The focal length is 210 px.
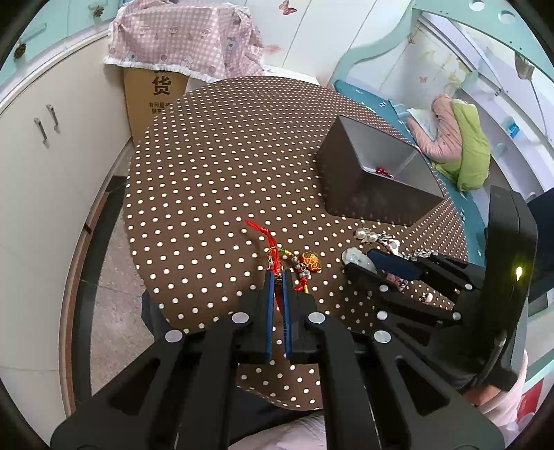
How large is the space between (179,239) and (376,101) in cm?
171.4

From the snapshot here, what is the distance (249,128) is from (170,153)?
0.109 metres

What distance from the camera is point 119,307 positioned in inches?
24.67

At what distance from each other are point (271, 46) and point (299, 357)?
1.647 meters

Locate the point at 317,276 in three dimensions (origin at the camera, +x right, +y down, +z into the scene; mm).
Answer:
(35, 46, 179)

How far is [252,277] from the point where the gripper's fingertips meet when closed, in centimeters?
3.8

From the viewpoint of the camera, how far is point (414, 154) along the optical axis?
24.9cm

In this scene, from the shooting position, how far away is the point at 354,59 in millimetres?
1138

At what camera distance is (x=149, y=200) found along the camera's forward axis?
16.8cm

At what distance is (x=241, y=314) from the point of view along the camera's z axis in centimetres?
7.7

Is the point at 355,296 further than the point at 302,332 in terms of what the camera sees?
Yes

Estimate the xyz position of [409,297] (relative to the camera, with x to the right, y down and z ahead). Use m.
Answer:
(0.149, 0.083, 0.195)

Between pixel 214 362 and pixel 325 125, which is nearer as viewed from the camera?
pixel 214 362

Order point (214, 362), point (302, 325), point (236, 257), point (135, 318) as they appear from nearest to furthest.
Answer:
1. point (214, 362)
2. point (302, 325)
3. point (236, 257)
4. point (135, 318)

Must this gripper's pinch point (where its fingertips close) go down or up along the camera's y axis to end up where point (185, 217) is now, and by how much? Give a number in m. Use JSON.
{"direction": "up", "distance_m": 0.039}

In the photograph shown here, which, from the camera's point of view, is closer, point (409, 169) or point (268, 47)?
point (409, 169)

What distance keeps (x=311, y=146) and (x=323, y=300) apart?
0.199m

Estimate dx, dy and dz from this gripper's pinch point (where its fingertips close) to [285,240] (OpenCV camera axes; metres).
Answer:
(0.008, -0.020, 0.058)

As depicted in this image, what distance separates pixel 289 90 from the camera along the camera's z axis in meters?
0.354

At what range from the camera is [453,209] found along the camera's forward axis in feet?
1.094

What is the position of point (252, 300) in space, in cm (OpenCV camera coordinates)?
(-1.1, 3.4, 8.8)

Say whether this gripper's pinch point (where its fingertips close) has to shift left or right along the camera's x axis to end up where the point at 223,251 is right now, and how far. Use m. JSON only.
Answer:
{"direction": "left", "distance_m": 0.043}

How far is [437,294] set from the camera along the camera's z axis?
209 millimetres

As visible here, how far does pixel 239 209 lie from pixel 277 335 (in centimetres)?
11.2

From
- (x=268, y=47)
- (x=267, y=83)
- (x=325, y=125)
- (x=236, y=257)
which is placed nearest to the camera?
(x=236, y=257)

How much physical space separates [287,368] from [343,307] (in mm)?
72

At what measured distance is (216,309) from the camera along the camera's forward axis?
141 millimetres
